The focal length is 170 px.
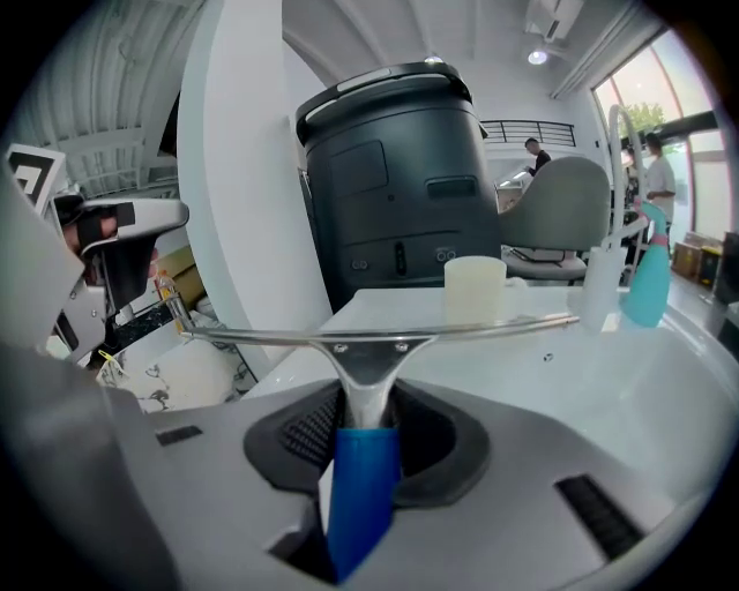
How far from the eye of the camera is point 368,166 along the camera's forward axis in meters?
0.370

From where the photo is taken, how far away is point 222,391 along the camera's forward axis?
12.94 inches

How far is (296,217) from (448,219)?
0.365m

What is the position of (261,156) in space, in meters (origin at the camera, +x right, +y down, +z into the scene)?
(-0.231, -0.294, 0.280)

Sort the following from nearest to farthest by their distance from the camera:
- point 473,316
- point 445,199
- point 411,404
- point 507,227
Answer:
point 411,404 < point 473,316 < point 445,199 < point 507,227

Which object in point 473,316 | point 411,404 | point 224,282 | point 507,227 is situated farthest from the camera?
point 507,227

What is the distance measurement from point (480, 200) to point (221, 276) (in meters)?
0.579

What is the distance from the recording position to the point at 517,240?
1.516 feet

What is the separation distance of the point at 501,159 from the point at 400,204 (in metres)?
5.627

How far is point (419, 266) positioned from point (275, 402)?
418mm

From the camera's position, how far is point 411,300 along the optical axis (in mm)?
314

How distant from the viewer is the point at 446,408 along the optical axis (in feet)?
0.211

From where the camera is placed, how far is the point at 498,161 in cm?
336.4

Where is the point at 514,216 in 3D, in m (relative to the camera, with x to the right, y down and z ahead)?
(0.460, -0.243, 0.430)

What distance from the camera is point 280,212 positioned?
34.5cm

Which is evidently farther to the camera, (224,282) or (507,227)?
(507,227)

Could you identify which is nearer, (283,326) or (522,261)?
(283,326)

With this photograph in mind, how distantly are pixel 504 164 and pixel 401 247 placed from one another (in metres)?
5.798

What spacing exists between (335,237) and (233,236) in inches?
10.77

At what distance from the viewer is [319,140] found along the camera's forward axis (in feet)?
1.245

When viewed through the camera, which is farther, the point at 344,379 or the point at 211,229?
the point at 211,229

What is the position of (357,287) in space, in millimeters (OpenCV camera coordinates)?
(-35, -15, 513)

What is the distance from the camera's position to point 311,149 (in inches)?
16.02
